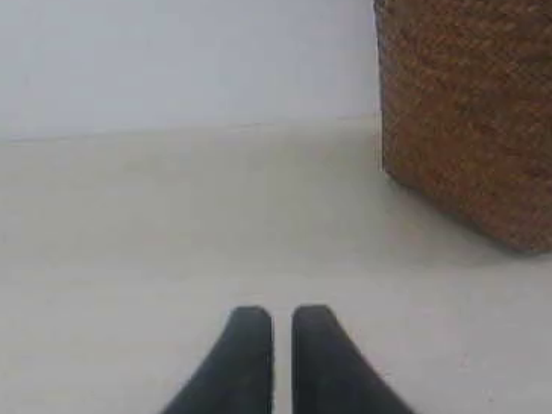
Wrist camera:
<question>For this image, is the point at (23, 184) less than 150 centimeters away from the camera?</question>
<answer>Yes.</answer>
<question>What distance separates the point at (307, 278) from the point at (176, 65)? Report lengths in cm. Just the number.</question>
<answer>27.2</answer>
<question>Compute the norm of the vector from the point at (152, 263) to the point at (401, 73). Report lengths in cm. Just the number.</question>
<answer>21.3</answer>
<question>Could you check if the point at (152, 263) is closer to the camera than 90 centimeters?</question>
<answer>Yes.</answer>
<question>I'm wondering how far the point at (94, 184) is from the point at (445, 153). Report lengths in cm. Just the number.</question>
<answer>29.0</answer>
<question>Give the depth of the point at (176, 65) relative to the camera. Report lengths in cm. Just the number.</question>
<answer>66.7</answer>
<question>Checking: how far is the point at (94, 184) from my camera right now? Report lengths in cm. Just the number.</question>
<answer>61.9</answer>
